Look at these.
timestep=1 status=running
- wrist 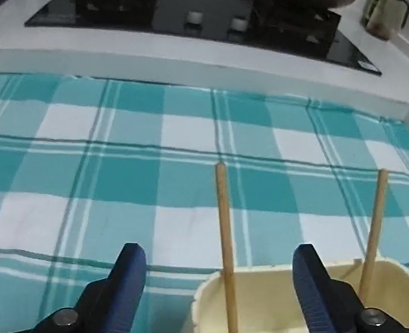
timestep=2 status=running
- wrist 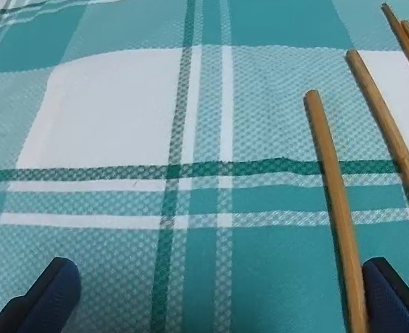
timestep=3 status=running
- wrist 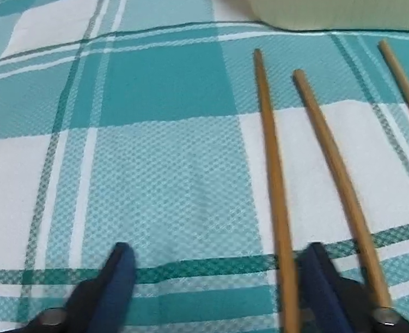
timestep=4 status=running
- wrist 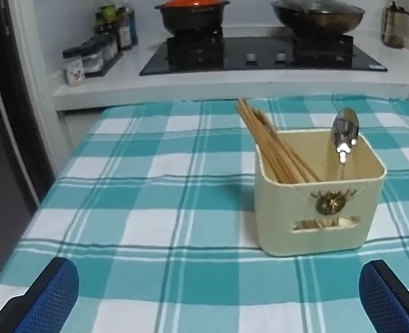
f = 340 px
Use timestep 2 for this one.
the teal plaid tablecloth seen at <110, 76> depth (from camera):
15.0 centimetres
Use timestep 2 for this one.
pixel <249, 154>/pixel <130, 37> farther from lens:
pixel <130, 37>
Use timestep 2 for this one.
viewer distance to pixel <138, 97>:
14.1 centimetres
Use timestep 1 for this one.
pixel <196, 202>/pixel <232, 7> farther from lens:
pixel <232, 7>
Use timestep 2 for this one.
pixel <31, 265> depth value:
10.4 centimetres
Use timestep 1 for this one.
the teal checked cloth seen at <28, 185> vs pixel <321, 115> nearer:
the teal checked cloth seen at <28, 185>
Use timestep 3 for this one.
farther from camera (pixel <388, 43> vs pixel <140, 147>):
pixel <388, 43>
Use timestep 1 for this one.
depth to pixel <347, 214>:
35.5 centimetres
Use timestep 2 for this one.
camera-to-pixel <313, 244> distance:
10.0 centimetres
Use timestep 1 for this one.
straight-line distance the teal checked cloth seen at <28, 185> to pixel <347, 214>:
34.5 centimetres
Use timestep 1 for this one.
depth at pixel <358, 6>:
85.7 centimetres
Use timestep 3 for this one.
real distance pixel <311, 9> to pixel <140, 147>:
12.8 centimetres
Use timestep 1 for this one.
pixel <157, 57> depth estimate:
44.8 centimetres
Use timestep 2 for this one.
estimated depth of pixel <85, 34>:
17.3 centimetres
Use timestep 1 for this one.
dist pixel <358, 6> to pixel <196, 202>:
87.7 centimetres
